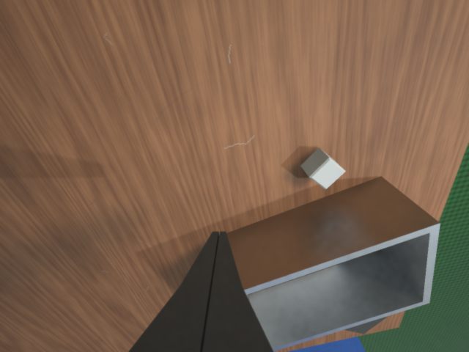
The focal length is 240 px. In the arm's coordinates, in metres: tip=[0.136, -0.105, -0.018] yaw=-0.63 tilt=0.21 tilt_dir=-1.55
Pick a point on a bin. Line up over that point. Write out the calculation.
Bin: at (330, 243)
Going straight down, the gripper lands at: (213, 167)
Gap right in the picture ~ 0.087 m
Gap up in the picture ~ -0.047 m
Picture right, in the arm's axes = (cos(yaw), sin(yaw)) = (cos(-0.63), sin(-0.63)) = (0.808, -0.589)
Picture up, in the arm's axes = (-sin(yaw), cos(yaw)) = (0.589, 0.808)
Move = gap right * picture right + gap up * picture up = 0.087 * (0.808, -0.589) + (-0.047) * (0.589, 0.808) = (0.043, -0.089) m
New position = tip + move = (0.136, -0.105) + (0.043, -0.089) = (0.179, -0.194) m
Length of the move = sqrt(0.043**2 + (-0.089)**2) = 0.099 m
Lined up to begin with (within 0.02 m)? 0.099 >= 0.02, so no
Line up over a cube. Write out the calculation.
Cube: at (322, 169)
Going straight down, the gripper lands at: (213, 167)
Gap right in the picture ~ 0.084 m
Gap up in the picture ~ 0.005 m
Picture right, in the arm's axes = (cos(yaw), sin(yaw)) = (cos(-0.63), sin(-0.63)) = (0.808, -0.589)
Picture up, in the arm's axes = (-sin(yaw), cos(yaw)) = (0.589, 0.808)
Move = gap right * picture right + gap up * picture up = 0.084 * (0.808, -0.589) + 0.005 * (0.589, 0.808) = (0.071, -0.045) m
New position = tip + move = (0.136, -0.105) + (0.071, -0.045) = (0.207, -0.150) m
Length of the move = sqrt(0.071**2 + (-0.045)**2) = 0.084 m
Lined up to begin with (within 0.02 m)? 0.084 >= 0.02, so no
